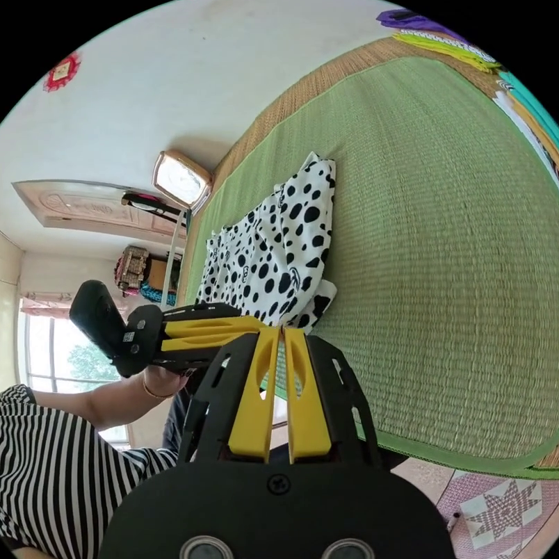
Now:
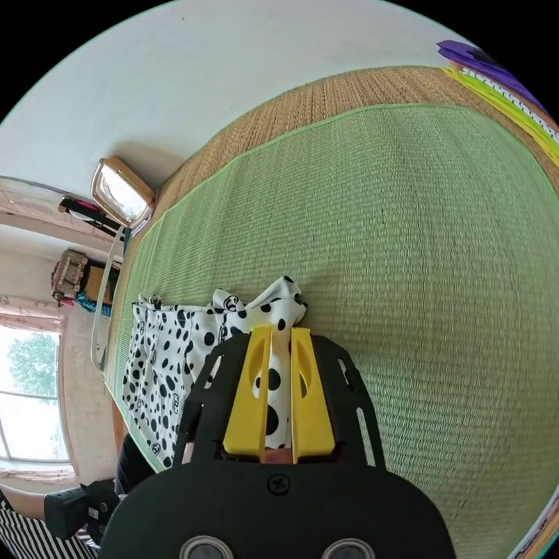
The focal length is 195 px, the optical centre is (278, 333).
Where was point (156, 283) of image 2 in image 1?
[225, 222]
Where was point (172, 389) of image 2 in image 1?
[243, 265]
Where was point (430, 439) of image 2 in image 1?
[410, 181]
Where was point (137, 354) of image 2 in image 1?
[211, 271]
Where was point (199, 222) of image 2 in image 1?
[257, 169]
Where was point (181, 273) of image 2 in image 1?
[248, 201]
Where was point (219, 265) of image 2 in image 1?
[275, 179]
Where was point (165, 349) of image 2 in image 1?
[237, 246]
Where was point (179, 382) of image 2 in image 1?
[250, 253]
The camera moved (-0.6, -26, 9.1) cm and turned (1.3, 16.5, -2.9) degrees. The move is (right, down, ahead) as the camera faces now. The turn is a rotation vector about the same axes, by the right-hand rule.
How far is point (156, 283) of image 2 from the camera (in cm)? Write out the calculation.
Same point in image 1: (225, 222)
Lens distortion: too large to triangulate
Estimated depth ≈ 46.1 cm
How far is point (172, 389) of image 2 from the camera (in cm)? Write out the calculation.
Same point in image 1: (243, 265)
Lens distortion: too large to triangulate
Estimated depth ≈ 31.7 cm
